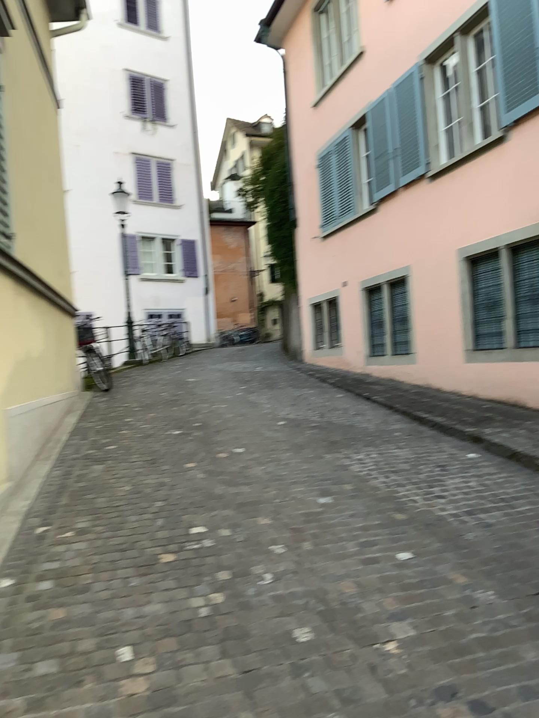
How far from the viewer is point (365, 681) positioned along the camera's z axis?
2215 mm

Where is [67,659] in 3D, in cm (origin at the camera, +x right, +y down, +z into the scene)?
(-80, 119, 237)

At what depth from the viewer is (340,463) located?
496 centimetres

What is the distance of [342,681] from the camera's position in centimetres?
221

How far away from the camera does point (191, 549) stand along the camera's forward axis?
3338mm

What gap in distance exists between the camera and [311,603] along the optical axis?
109 inches

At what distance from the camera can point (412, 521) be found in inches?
144

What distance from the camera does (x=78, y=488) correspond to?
433 centimetres

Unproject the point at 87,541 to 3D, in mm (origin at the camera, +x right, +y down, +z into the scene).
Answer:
(-1053, 1059, 3449)

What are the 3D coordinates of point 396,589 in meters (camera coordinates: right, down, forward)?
(0.60, 1.11, 2.87)

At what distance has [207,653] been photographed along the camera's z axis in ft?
7.84

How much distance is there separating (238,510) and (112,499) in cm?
91

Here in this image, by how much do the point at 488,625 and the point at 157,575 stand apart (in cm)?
158

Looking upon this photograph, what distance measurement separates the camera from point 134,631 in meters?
2.55

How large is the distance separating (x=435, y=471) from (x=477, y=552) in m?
1.44
